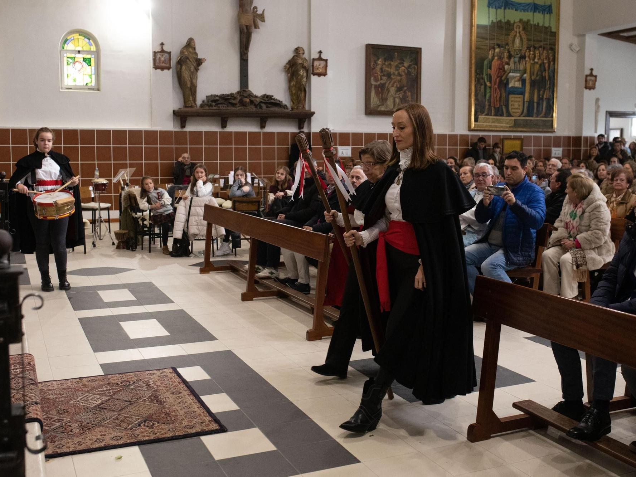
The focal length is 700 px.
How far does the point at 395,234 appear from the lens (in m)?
3.78

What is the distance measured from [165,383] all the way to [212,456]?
1139mm

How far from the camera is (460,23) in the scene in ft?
52.4

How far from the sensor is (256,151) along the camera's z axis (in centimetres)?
1458

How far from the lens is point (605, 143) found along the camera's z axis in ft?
56.1

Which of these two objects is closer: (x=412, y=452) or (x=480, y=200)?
(x=412, y=452)

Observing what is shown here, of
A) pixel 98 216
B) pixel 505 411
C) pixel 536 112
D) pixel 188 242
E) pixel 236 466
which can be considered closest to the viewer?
pixel 236 466

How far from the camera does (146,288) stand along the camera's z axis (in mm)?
7574

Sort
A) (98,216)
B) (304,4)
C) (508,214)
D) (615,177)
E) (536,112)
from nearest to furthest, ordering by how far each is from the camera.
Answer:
(508,214), (615,177), (98,216), (304,4), (536,112)

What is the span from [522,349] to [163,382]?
2687 mm

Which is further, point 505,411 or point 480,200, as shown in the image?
point 480,200

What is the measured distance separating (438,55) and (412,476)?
14.0 meters

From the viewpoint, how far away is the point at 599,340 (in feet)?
9.83

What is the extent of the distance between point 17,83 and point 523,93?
1147cm

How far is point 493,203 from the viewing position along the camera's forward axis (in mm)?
5897

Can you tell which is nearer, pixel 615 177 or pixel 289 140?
pixel 615 177

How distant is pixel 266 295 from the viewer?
7.04 m

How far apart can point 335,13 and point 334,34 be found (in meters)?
0.46

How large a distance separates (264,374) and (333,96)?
11.2 meters

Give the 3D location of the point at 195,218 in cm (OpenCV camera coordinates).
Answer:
(-171, -28, 970)

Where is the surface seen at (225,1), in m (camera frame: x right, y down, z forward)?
(-1.85, -4.76, 13.92)

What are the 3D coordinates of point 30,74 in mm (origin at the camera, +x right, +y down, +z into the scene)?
(-5247, -2986, 12664)

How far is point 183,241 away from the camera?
9882mm
